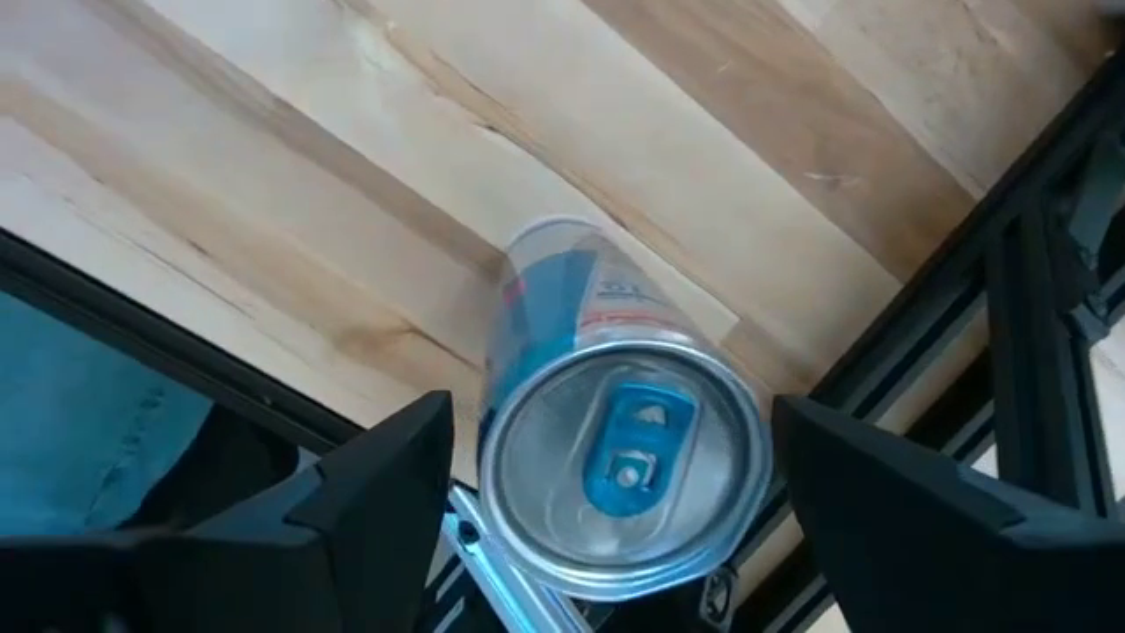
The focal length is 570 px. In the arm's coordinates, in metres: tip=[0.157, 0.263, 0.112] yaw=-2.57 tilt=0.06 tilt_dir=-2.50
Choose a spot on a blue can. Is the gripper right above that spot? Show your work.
Blue can: pixel (614, 438)
Spot straight below the gripper: (627, 416)
Error right in the image ≈ -0.003 m
Error up in the image ≈ 0.001 m
Image right, in the arm's axes = (cos(yaw), sin(yaw)) = (cos(-2.57), sin(-2.57)) = (-0.841, -0.541)
Image up, in the arm's axes = (-sin(yaw), cos(yaw)) = (0.541, -0.841)
Move = error right × image right + error up × image up = -0.003 × (-0.841, -0.541) + 0.001 × (0.541, -0.841) = (0.003, 0.001) m
Goal = tip + move = (0.157, 0.263) + (0.003, 0.001) = (0.160, 0.264) m
Length of the move = √(0.003² + 0.001²) = 0.003 m
Lined up (within 0.02 m)? 0.003 < 0.02, so yes
